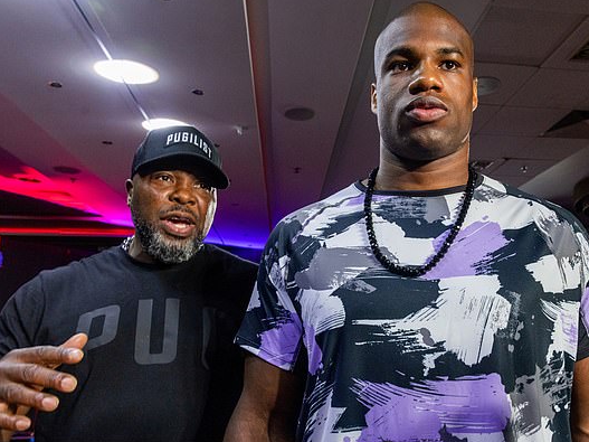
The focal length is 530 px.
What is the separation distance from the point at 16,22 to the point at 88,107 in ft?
4.56

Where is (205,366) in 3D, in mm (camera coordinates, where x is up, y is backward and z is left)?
(-362, -1337, 222)

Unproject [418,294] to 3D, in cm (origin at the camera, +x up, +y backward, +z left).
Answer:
(-13, -94, -22)

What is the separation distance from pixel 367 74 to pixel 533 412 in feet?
13.1

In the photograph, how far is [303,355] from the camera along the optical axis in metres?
1.05

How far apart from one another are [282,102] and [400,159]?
12.8ft

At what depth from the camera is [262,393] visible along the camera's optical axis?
105 centimetres

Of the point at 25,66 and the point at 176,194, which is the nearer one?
the point at 176,194

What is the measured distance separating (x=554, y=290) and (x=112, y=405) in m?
1.01

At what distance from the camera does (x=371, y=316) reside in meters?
0.94

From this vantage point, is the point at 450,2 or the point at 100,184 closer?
the point at 450,2

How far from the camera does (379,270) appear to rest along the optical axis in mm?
982

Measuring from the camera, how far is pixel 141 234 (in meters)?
1.55

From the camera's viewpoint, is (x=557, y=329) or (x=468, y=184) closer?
(x=557, y=329)

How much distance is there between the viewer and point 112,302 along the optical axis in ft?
4.67

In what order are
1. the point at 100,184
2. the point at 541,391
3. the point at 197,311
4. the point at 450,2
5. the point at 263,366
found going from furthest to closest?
the point at 100,184 → the point at 450,2 → the point at 197,311 → the point at 263,366 → the point at 541,391

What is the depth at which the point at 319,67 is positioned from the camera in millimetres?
4196

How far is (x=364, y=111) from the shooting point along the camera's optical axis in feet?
16.9

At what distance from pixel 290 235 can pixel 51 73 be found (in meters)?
3.92

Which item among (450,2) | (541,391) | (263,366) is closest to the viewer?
(541,391)

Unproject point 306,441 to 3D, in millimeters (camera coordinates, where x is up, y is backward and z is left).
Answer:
(-395, -955, -22)

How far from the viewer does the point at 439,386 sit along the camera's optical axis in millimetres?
882

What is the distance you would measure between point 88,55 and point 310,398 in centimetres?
379
